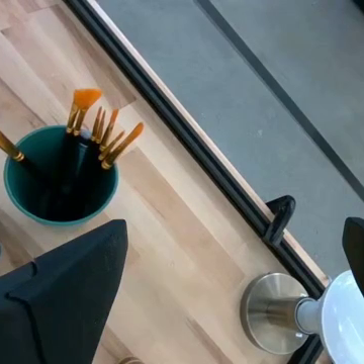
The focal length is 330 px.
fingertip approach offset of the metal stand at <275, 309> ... 229 millimetres
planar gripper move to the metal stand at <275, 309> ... 66 millimetres to the right; 239 millimetres down
